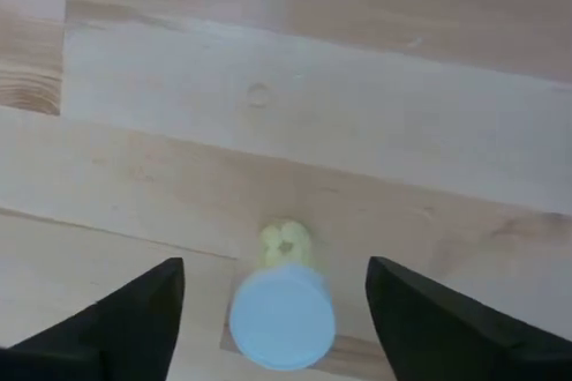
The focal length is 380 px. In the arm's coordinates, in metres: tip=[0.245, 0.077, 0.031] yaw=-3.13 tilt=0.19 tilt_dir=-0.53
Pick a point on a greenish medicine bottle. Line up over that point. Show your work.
Greenish medicine bottle: at (283, 318)
Going straight down, the gripper lands at: (277, 273)
Gap right in the image ≈ 0.003 m
Gap up in the image ≈ -0.005 m
Image right, in the arm's axes = (cos(yaw), sin(yaw)) = (cos(-3.13), sin(-3.13)) = (-1.000, -0.012)
Image up, in the arm's axes = (-sin(yaw), cos(yaw)) = (0.012, -1.000)
Move = gap right · image right + gap up · image up = 0.003 · (-1.000, -0.012) + (-0.005) · (0.012, -1.000) = (-0.003, 0.005) m
New position = tip + move = (0.245, 0.077) + (-0.003, 0.005) = (0.242, 0.082) m
Distance to move = √((-0.003)² + 0.005²) = 0.006 m
Already lined up (within 0.02 m)? 0.006 < 0.02, so yes
